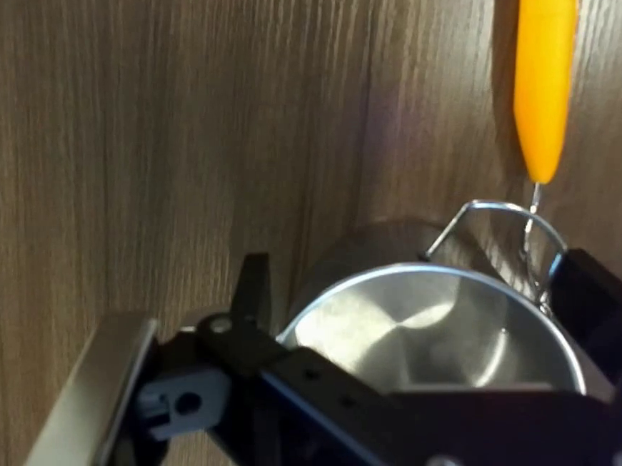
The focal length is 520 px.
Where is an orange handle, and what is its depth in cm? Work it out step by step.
Position in the image: (547, 21)
Opposite edges: (515, 65), (569, 68)
Apparent span = √((569 − 515)² + (68 − 65)²) = 54 px
Actual span ≈ 1.8 cm
Depth = focal length × actual span ÷ apparent span = 520 × 1.8 ÷ 54 = 17.3 cm
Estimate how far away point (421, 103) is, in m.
0.197
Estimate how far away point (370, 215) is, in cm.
20.9
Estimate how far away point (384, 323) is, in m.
0.216
